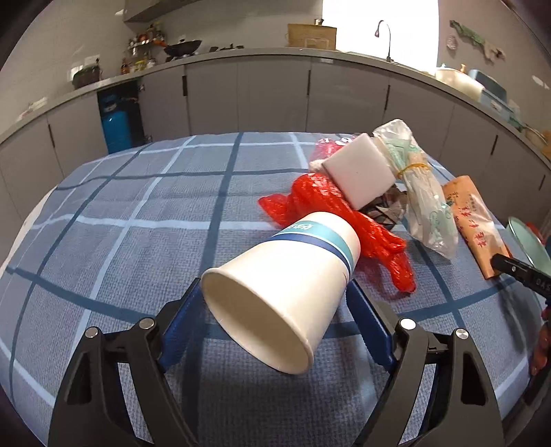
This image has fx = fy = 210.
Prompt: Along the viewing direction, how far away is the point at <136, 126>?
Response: 1347 mm, roughly.

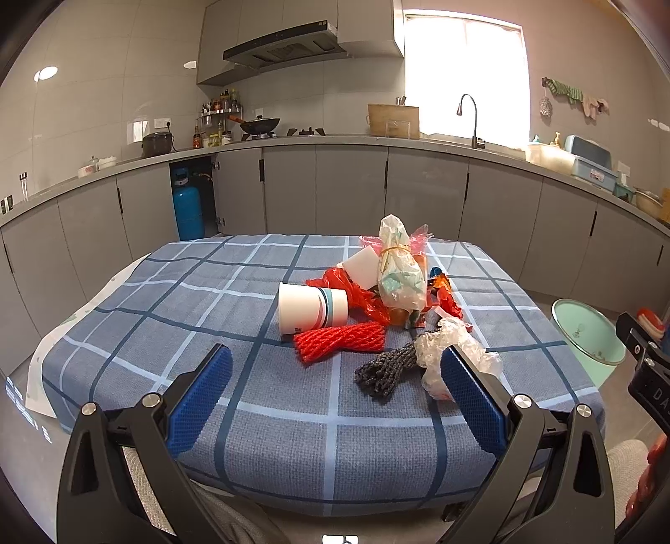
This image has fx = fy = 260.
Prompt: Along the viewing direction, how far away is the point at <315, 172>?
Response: 1448 mm, roughly.

